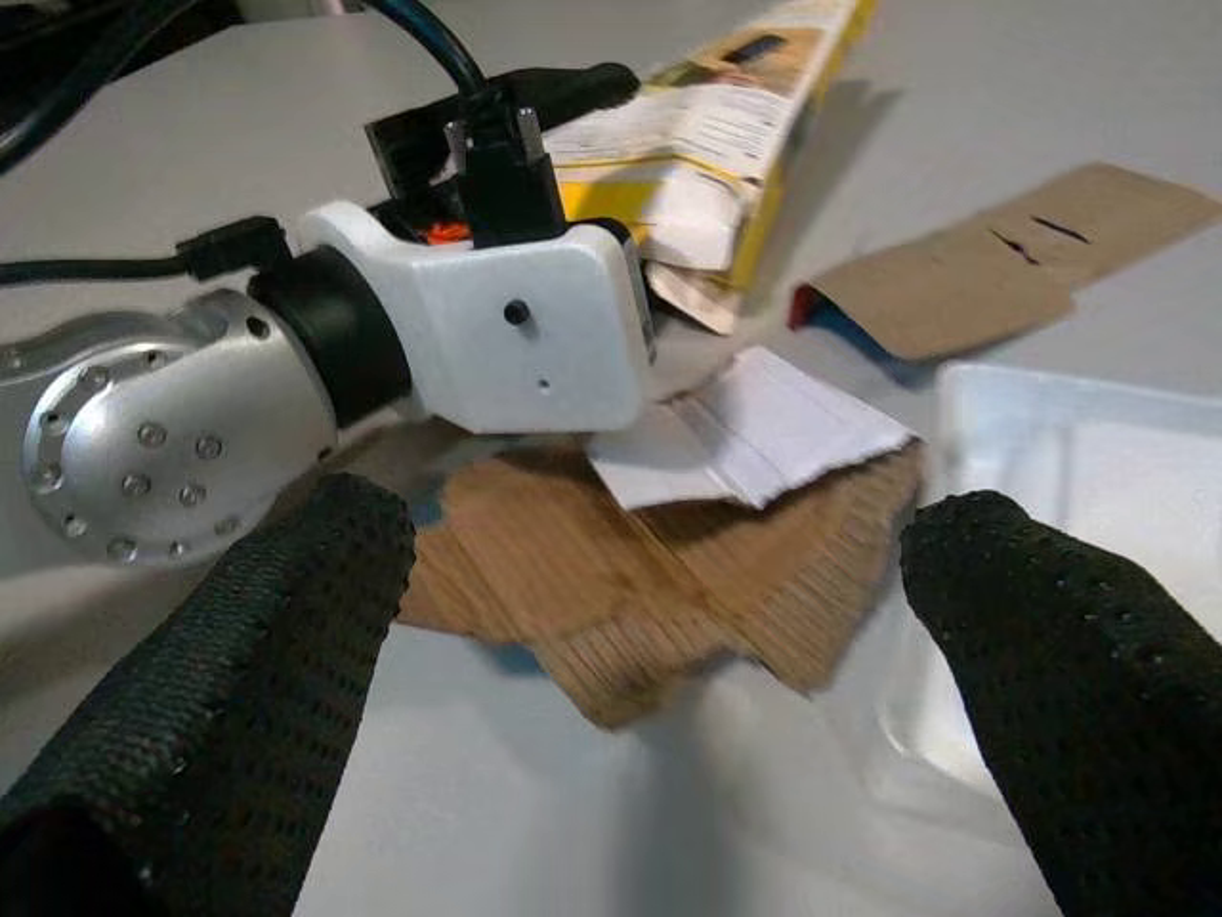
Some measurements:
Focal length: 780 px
<question>Which is at less depth: the brown cardboard at (x=990, y=277) or the white paper scrap at (x=766, y=428)?
1: the brown cardboard
2: the white paper scrap</question>
<answer>2</answer>
<question>What would you say the width of the white paper scrap at (x=766, y=428) is?
1: 0.11 m
2: 0.06 m
3: 0.20 m</question>
<answer>2</answer>
